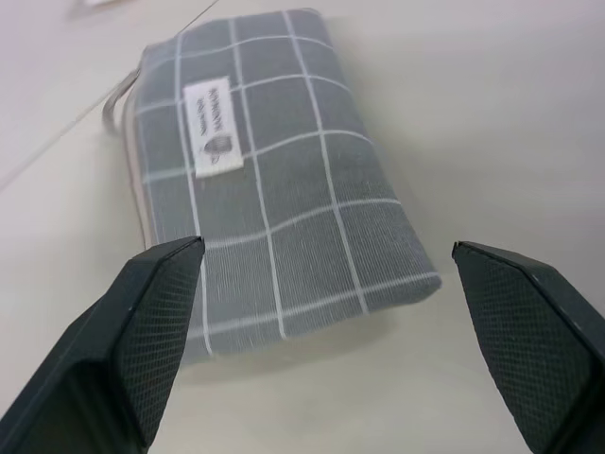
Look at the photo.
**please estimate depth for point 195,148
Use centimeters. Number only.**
19.2

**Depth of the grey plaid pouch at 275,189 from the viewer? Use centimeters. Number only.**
17.6

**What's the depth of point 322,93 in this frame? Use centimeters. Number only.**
19.6

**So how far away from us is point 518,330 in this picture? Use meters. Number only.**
0.074

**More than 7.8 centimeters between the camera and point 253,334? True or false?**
true

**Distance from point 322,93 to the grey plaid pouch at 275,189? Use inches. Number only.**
2.4

